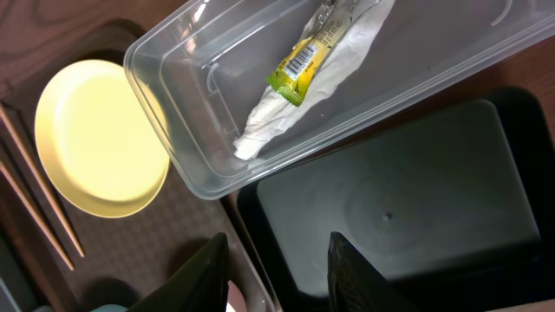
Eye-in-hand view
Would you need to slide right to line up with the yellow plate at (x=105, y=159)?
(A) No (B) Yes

A

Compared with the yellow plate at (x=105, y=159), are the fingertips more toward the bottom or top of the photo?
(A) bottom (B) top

A

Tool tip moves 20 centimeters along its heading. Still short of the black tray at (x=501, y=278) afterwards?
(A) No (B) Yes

A

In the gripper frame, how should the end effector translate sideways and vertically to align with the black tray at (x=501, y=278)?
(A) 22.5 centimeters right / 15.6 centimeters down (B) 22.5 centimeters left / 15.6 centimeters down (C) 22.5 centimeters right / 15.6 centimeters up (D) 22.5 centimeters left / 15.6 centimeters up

A

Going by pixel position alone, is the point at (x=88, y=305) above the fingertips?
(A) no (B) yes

A

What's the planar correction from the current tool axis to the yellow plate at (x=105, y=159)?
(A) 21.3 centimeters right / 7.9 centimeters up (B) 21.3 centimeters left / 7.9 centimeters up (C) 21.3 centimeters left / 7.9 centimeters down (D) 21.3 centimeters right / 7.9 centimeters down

C

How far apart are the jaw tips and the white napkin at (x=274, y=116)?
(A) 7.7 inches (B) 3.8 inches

A

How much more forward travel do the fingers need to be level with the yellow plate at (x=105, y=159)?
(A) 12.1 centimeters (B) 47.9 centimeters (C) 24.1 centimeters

C

